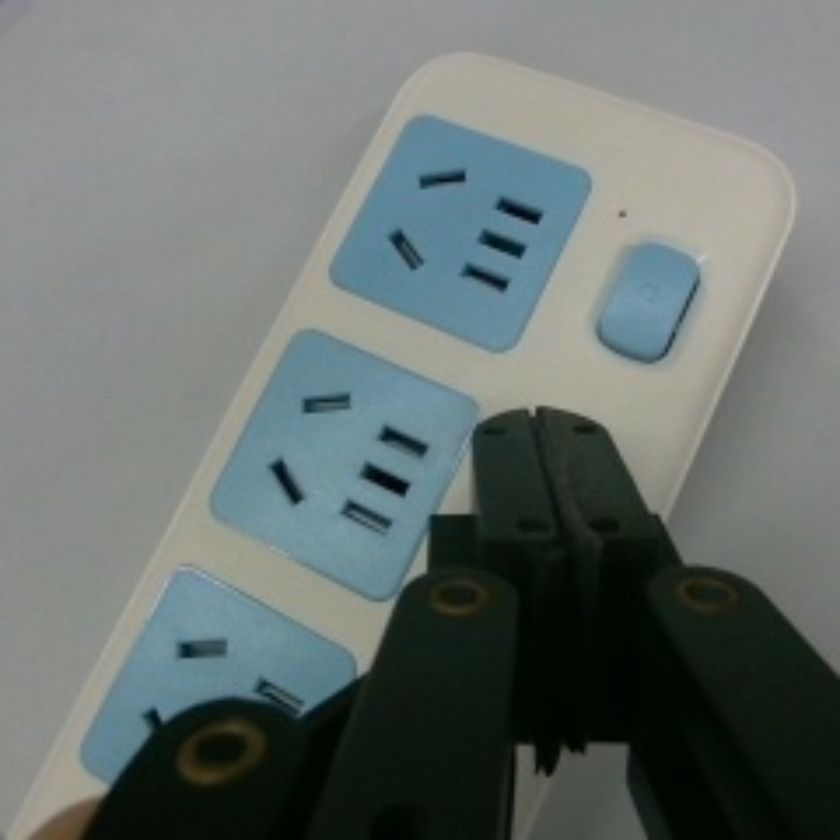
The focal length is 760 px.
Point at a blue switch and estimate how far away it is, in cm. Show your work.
Pixel: (649, 295)
Edges: (620, 353), (672, 249)
Span in the image = √((672 - 620)² + (353 - 249)²) = 116 px
True span ≈ 1.8 cm
Depth = focal length × true span / span in the image = 760 × 1.8 / 116 = 11.8 cm
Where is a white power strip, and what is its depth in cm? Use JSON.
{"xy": [572, 316], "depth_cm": 11.9}
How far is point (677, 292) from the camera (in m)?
0.116
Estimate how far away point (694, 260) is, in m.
0.118
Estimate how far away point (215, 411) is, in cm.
15.7
